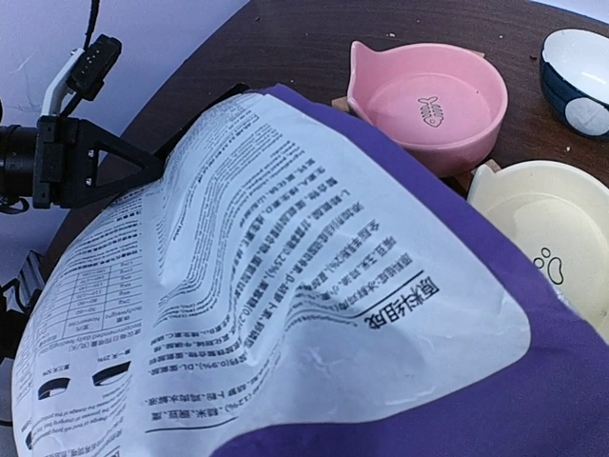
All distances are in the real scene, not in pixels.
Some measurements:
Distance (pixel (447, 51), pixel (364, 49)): 3.0 in
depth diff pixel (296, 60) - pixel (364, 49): 5.6 in
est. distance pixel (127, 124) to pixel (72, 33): 7.6 in
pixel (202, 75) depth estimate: 17.7 in
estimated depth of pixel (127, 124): 19.0 in
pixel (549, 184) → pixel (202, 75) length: 18.8 in
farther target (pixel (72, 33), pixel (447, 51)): pixel (72, 33)
